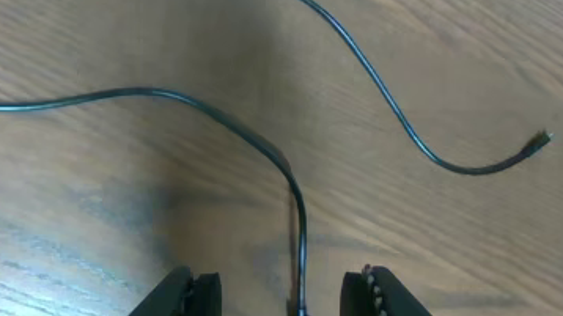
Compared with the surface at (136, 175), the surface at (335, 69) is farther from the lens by 58 millimetres.
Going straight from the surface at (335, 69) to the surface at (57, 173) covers 209 millimetres.
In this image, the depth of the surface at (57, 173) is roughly 316 millimetres.
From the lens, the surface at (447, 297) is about 382 millimetres away.
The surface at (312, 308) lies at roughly 350 millimetres from the camera.
